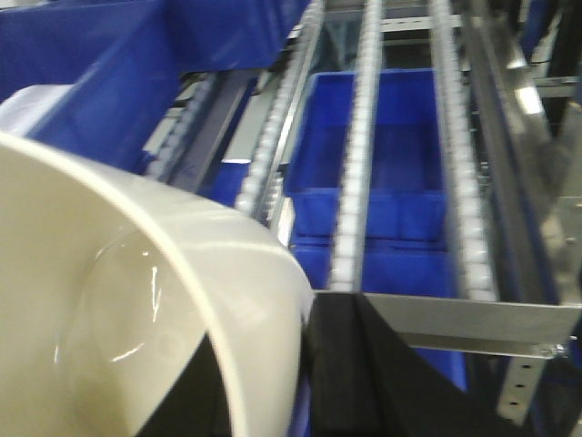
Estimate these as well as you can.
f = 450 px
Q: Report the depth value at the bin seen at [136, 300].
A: 16.3 cm
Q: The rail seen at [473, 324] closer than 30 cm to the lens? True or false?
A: false
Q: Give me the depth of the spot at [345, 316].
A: 10.3 cm
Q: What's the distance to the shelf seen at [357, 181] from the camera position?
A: 61.6 cm
